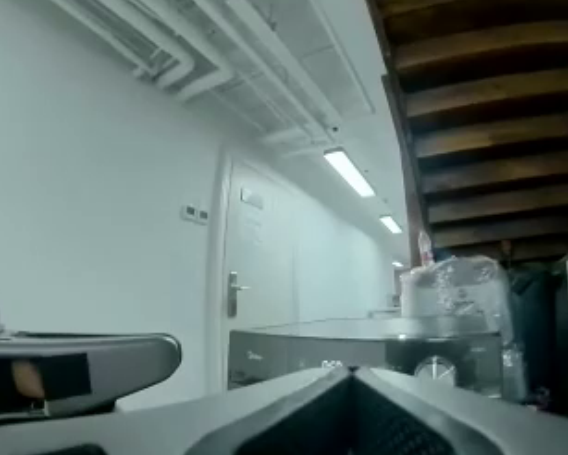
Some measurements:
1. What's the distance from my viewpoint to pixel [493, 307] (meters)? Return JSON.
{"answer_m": 0.95}
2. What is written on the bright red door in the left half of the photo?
The door is not bright red; it is white or pale grey, and any writing on it is not legible.
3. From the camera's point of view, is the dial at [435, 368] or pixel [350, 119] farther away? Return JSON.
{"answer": "pixel [350, 119]"}
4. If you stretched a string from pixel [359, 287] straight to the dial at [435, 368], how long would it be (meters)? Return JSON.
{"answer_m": 3.95}
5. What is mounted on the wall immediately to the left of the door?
Small switches or control panels
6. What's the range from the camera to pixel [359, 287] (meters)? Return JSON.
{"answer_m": 4.12}
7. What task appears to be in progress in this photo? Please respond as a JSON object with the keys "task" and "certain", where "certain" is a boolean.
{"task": "possibly approaching or operating an appliance with a round knob", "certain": false}
